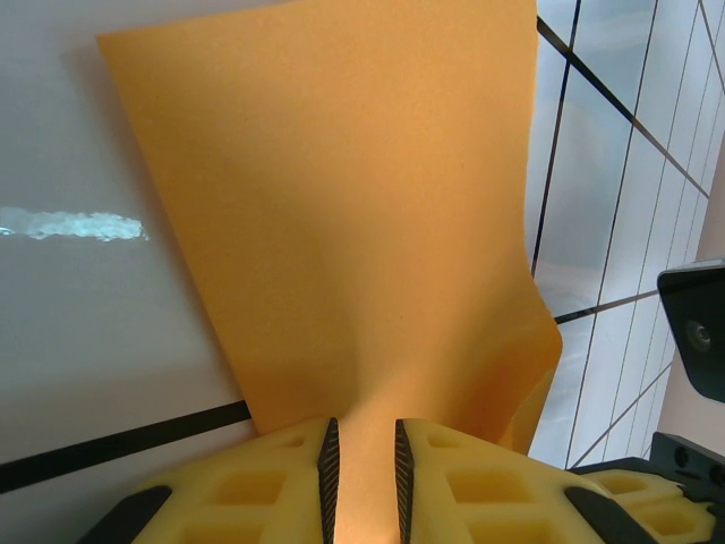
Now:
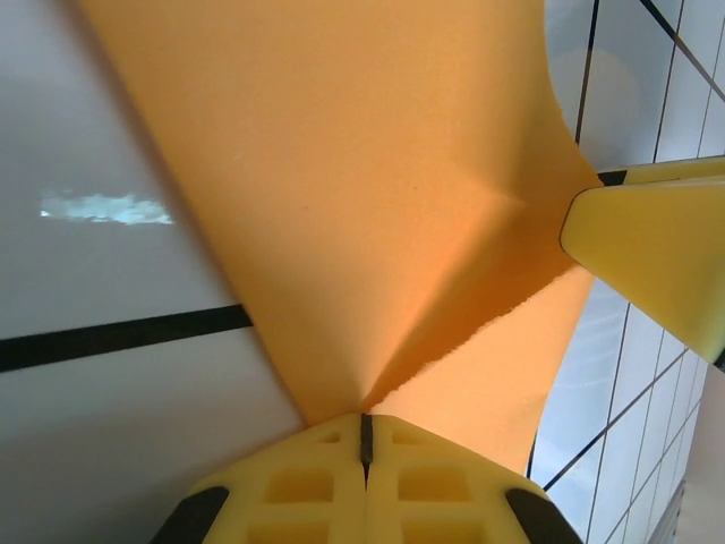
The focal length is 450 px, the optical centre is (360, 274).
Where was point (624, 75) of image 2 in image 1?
[586, 157]
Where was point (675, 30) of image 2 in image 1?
[633, 113]
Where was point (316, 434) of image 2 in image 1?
on the gripper
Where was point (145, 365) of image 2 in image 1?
[135, 470]
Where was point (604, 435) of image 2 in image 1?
hidden
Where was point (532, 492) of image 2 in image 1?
on the gripper
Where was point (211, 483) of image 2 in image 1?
on the gripper
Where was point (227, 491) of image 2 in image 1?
on the gripper
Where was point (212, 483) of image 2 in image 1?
on the gripper
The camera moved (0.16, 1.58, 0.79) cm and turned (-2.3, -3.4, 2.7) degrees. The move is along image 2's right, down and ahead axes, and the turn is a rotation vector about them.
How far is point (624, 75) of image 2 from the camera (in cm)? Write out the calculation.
In image 1: (586, 157)
Lens distortion: small
Without the rotation = (586, 157) rotated by (2.3, 3.4, -2.7) degrees = (617, 122)
Disparity in y = 122 - 75 = 47 px
Pixels from centre = 122 - 274 = -152 px
Depth = (focal length × move down - pixels from centre × move ahead) / disparity = (450 × 1.58 - (-152) × 0.79) / 47 = (711 - (-120.08)) / 47 = 831.08 / 47 = 17.7 cm
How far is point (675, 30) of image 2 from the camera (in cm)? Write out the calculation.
In image 1: (633, 113)
Lens distortion: small
Without the rotation = (633, 113) rotated by (2.3, 3.4, -2.7) degrees = (667, 71)
Disparity in y = 71 - 30 = 41 px
Pixels from centre = 71 - 274 = -203 px
Depth = (focal length × move down - pixels from centre × move ahead) / disparity = (450 × 1.58 - (-203) × 0.79) / 41 = (711 - (-160.37)) / 41 = 871.37 / 41 = 21.3 cm
